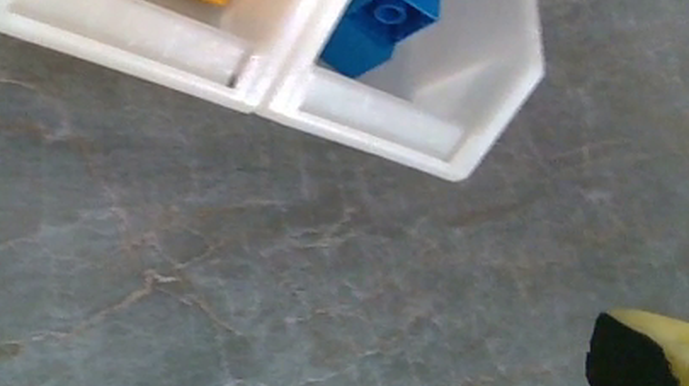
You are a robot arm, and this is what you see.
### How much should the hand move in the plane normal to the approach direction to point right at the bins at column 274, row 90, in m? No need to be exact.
0.01 meters to the right, 0.04 meters down

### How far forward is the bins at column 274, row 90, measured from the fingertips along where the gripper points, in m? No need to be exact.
0.18 meters

